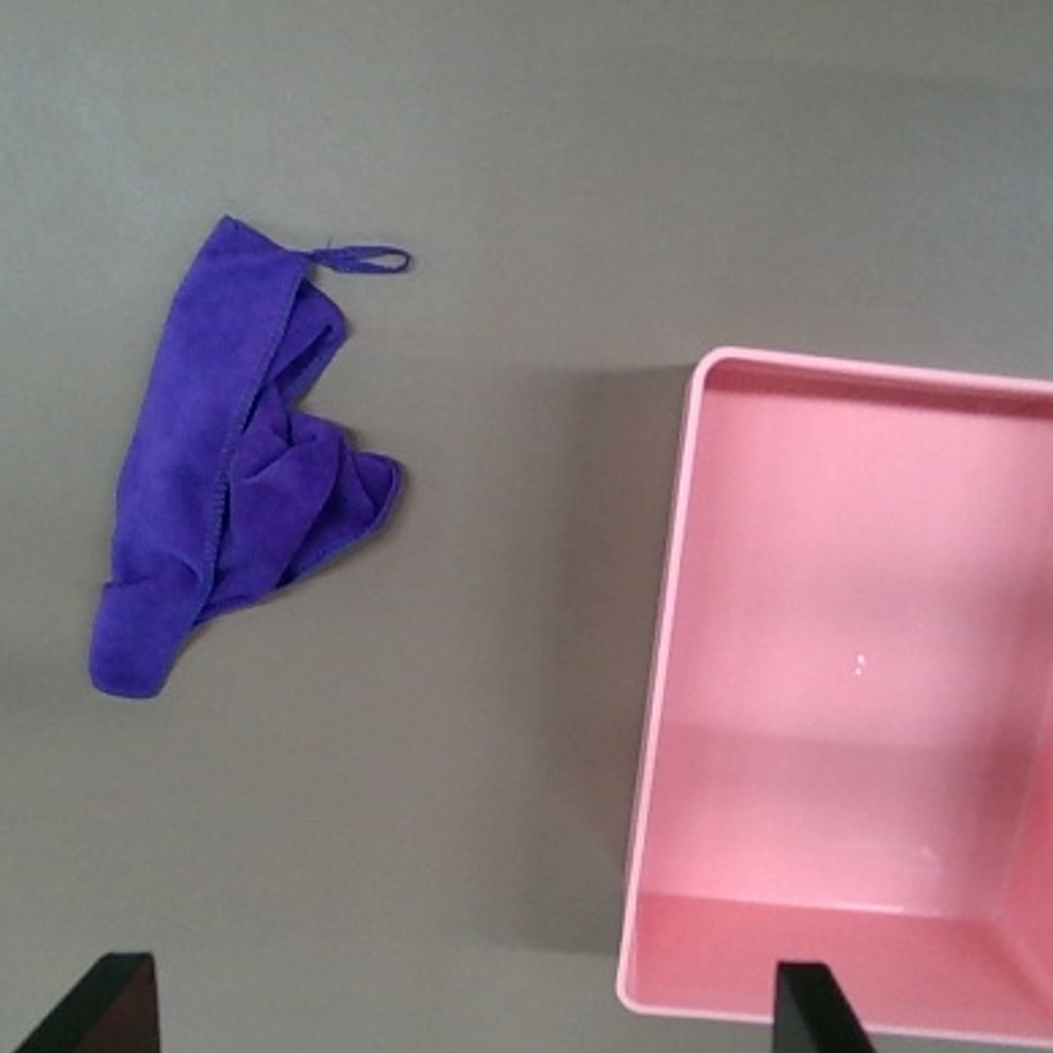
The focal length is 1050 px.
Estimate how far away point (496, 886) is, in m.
0.610
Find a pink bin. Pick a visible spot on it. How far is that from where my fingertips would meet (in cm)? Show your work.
Where the fingertips would meet: at (476, 981), depth ≈ 16.4 cm
Pink bin: at (937, 580), depth ≈ 55.5 cm
Ahead = object depth - fingertip depth = 55.5 - 16.4 = 39.1 cm
Right of the fingertips ≈ 21.9 cm
Down from the fingertips ≈ -7.0 cm
Straight-line distance = sqrt(ahead^2 + right^2 + down^2) = sqrt(39.1^2 + 21.9^2 + (-7.0)^2) = 45.4 cm
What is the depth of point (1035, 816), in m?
0.577
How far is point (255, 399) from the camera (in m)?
0.516
